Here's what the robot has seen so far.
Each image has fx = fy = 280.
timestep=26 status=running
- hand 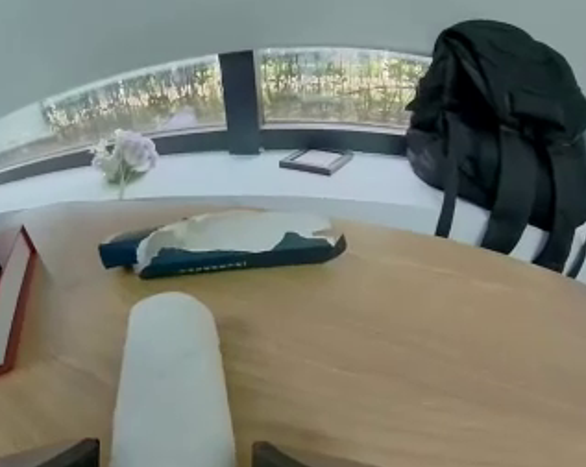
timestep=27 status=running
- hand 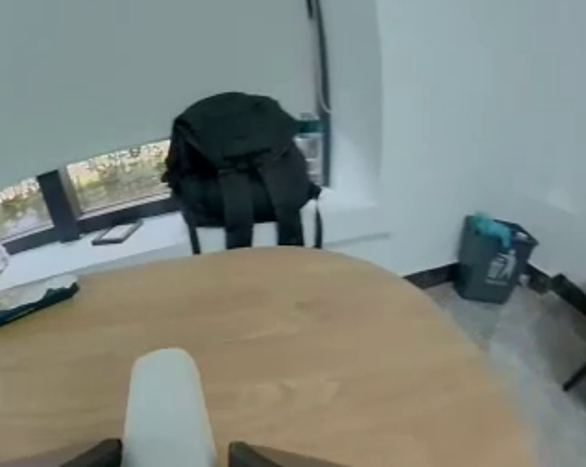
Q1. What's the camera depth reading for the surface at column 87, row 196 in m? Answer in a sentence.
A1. That's 0.78 metres.

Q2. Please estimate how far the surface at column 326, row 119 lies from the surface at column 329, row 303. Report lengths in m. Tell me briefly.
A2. Best guess: 0.83 metres.

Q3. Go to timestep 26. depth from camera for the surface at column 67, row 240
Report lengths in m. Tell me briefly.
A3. 0.23 metres, roughly.

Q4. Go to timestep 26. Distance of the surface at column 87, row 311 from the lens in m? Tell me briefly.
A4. 0.15 metres from the camera.

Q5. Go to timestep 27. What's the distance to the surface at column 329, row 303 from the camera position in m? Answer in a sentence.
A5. It's about 0.31 metres away.

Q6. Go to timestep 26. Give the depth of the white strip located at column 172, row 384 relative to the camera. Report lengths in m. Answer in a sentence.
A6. It's 0.08 metres away.

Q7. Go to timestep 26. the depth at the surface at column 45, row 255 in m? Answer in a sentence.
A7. It's roughly 0.20 metres from the lens.

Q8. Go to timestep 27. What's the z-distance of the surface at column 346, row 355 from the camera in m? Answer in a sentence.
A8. It's roughly 0.24 metres from the lens.

